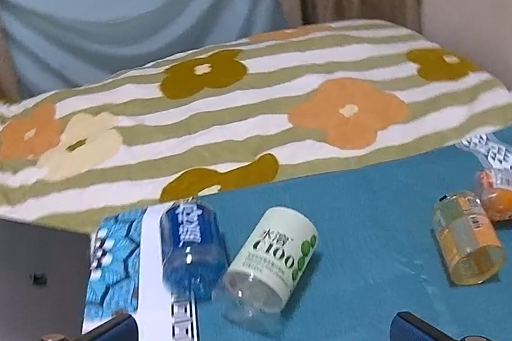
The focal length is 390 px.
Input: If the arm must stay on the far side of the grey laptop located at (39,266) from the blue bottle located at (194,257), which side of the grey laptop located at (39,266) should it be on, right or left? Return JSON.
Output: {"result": "left"}
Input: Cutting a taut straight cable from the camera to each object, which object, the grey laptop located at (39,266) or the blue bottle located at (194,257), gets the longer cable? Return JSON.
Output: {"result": "the grey laptop"}
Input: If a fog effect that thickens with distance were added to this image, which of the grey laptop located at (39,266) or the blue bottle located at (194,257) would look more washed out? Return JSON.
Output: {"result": "the grey laptop"}
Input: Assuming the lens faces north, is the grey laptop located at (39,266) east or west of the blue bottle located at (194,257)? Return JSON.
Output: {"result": "west"}
